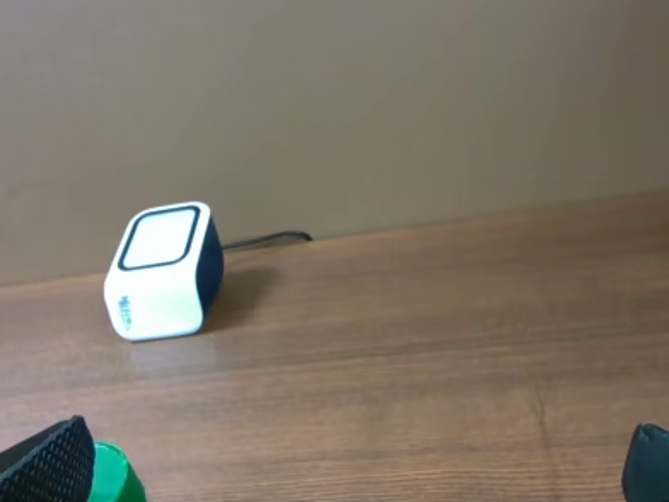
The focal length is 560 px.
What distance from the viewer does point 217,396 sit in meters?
0.420

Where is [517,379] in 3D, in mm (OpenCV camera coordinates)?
(123, 86, 366)

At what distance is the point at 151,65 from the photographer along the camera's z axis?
22.43 inches

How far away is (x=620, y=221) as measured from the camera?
0.532m

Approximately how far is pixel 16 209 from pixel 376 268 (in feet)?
1.426

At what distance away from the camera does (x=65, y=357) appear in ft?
1.717

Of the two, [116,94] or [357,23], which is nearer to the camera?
[357,23]

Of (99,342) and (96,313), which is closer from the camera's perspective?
(99,342)

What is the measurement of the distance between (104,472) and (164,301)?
25.9 centimetres

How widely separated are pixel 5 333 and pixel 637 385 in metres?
0.594

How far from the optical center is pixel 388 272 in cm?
53.8

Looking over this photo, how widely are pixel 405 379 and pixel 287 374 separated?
9.2 cm

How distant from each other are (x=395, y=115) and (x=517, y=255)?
0.190 m

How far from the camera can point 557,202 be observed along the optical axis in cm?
59.7

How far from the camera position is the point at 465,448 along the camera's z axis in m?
0.324

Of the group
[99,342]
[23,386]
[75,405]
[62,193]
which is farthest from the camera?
[62,193]

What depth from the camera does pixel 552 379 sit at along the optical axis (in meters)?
0.358

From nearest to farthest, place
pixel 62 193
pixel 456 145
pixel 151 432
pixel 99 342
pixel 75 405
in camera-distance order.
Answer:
pixel 151 432 < pixel 75 405 < pixel 99 342 < pixel 456 145 < pixel 62 193

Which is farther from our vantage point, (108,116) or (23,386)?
(108,116)

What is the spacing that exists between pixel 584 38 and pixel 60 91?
534 mm

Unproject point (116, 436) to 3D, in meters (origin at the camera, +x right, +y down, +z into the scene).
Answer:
(-0.156, 0.133, 0.405)

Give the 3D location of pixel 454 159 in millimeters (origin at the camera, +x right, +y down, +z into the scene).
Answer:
(129, -97, 585)

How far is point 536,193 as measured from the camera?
593 millimetres
